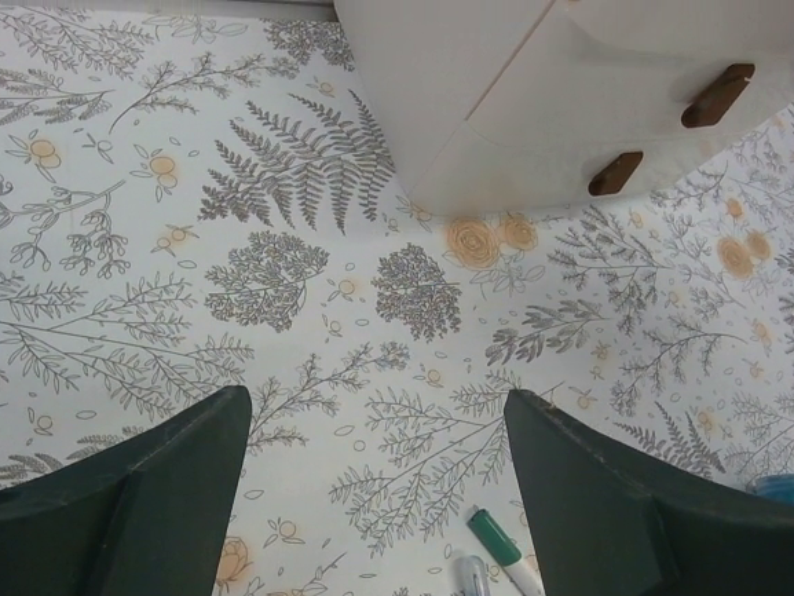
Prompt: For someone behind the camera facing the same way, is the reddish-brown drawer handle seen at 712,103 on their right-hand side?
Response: Yes.

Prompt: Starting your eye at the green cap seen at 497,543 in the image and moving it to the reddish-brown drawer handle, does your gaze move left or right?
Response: Right.

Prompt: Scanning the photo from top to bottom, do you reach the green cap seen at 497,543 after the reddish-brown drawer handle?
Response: Yes.

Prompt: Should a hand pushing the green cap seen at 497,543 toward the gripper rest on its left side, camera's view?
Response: No.

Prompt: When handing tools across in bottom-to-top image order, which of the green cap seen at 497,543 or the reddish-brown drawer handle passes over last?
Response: The reddish-brown drawer handle.

